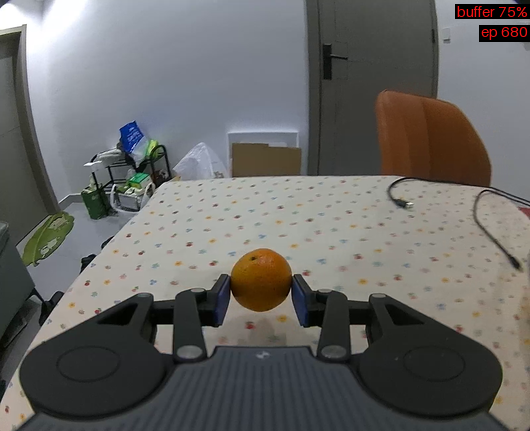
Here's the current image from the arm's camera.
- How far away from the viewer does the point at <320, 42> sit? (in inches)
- About 45.1 inches.
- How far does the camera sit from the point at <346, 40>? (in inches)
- About 43.9 inches.
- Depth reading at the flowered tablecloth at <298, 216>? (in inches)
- About 11.8 inches.
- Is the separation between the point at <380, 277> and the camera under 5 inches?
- No.
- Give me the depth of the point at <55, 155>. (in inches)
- About 67.3 inches.
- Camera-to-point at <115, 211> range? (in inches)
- About 68.9 inches.
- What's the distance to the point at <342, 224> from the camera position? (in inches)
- About 11.0 inches.
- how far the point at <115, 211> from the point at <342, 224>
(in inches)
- About 77.2 inches.
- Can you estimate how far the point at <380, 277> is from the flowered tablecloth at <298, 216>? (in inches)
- About 5.1 inches.
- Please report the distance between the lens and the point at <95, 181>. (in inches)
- About 63.1 inches.
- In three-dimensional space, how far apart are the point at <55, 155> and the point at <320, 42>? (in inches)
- About 97.3 inches.
